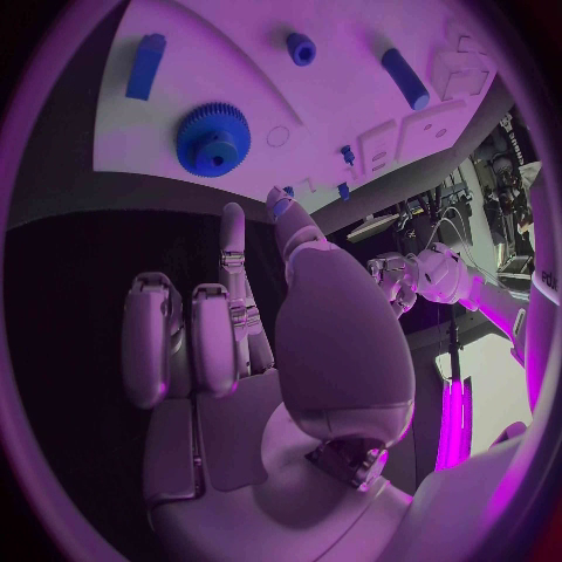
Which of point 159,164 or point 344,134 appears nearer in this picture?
point 159,164

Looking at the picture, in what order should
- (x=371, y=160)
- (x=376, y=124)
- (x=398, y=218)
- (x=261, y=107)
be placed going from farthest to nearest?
(x=398, y=218), (x=371, y=160), (x=376, y=124), (x=261, y=107)

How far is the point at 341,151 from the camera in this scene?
6.67 inches

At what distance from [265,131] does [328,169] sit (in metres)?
0.127

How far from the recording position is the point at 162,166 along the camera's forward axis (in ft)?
0.342

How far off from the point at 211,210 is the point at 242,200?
49 millimetres

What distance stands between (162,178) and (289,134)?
0.426 ft

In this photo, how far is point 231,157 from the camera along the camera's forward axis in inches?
4.17

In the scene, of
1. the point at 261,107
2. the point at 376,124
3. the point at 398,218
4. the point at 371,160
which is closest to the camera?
the point at 261,107

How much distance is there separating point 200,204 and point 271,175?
0.326 ft

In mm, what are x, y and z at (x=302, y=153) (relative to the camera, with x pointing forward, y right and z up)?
(162, 31, 119)

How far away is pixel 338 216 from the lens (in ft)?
1.604

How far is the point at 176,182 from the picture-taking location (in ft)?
0.442

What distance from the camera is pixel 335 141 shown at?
151 millimetres

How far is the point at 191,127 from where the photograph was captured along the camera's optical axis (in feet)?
0.250

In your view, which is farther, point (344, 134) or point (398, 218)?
point (398, 218)

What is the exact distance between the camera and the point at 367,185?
0.975 feet

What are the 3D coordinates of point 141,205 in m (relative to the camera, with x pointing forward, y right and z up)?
(0.133, -0.154, 0.068)

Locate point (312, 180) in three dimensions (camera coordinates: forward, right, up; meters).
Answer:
(0.224, 0.055, 0.124)

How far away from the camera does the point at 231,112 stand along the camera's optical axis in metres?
0.082

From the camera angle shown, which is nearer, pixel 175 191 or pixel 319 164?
pixel 175 191

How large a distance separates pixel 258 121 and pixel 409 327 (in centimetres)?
319.1

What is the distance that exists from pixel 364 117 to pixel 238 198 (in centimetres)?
18.5
